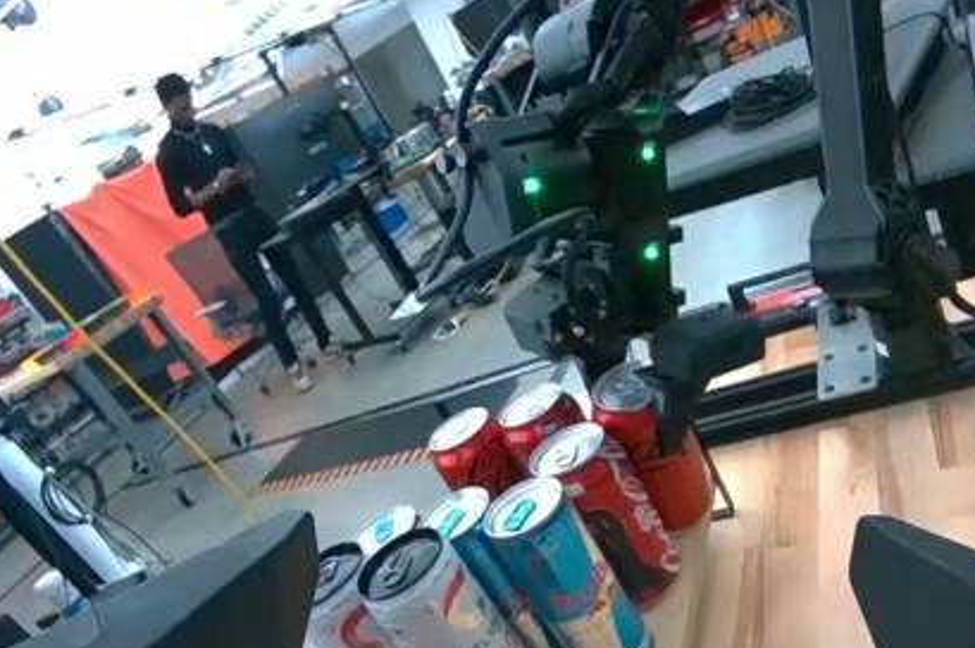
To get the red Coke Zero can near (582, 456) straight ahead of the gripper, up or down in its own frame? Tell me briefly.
The gripper should go down.

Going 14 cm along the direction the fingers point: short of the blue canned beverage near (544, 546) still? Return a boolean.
True

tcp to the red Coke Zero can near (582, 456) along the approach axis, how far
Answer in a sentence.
Along the gripper's pointing direction, the red Coke Zero can near (582, 456) lies ahead of the fingertips by 35.4 cm.

